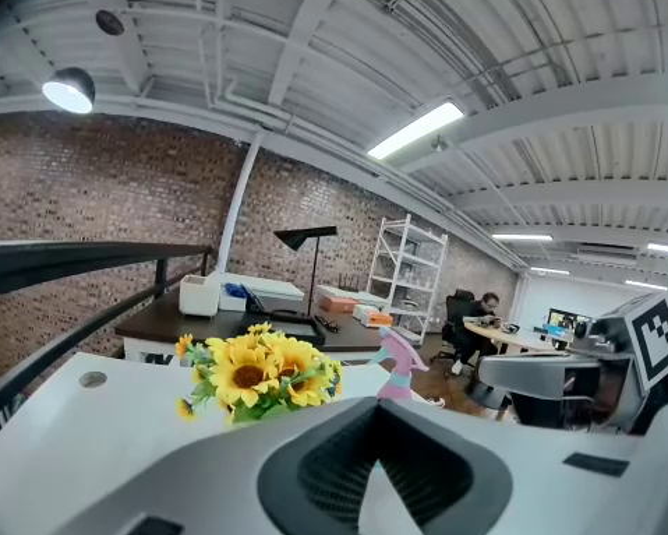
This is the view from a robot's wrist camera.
Depth reading at the spray bottle located at x=400, y=361? Give it in meters. Digits only. -> 0.29
Depth reading at the surface at x=462, y=312? Give it in meters. Digits only. -> 2.47
Depth reading at the surface at x=564, y=292? Give it in meters. Digits only. -> 3.29
Depth reading at the surface at x=267, y=136? Give it in meters. Digits only. -> 2.80
Depth reading at the surface at x=218, y=199? Give it in meters. Digits only. -> 2.68
